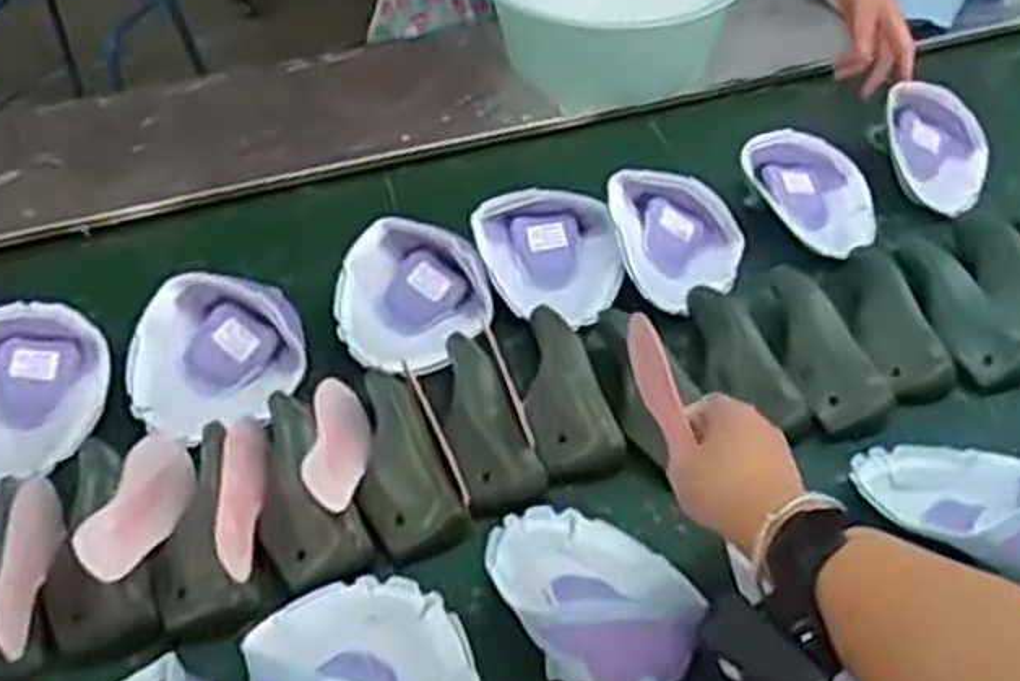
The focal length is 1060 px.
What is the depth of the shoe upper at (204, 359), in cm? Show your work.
Edge pixels: (125, 361), (307, 361)
Actual size ≈ 15.1 cm
Size in pixels = 307 − 125 = 182 px
Depth = focal length × actual size / size in pixels = 1060 × 15.1 / 182 = 87.9 cm
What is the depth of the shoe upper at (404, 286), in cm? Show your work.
Edge pixels: (333, 298), (492, 297)
Actual size ≈ 13.8 cm
Size in pixels = √((492 − 333)² + (298 − 297)²) = 159 px
Depth = focal length × actual size / size in pixels = 1060 × 13.8 / 159 = 92.0 cm
